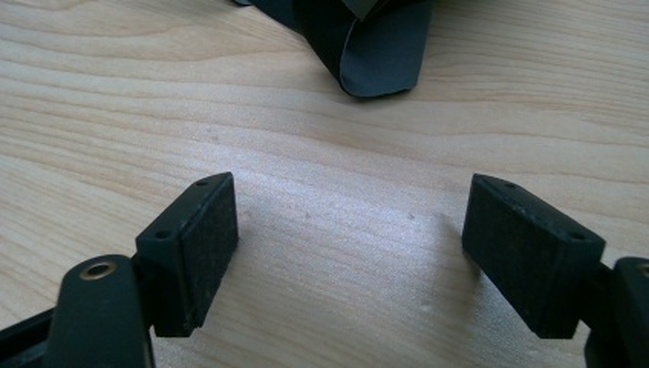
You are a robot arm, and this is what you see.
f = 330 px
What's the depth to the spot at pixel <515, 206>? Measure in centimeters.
roughly 7.3 cm
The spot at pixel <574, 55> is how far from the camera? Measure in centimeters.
roughly 14.5 cm
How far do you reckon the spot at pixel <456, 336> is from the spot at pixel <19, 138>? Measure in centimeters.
roughly 16.5 cm
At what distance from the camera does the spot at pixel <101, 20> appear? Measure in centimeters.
roughly 15.4 cm
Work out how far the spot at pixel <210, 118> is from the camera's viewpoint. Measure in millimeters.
roughly 128 mm
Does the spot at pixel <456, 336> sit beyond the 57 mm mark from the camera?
yes
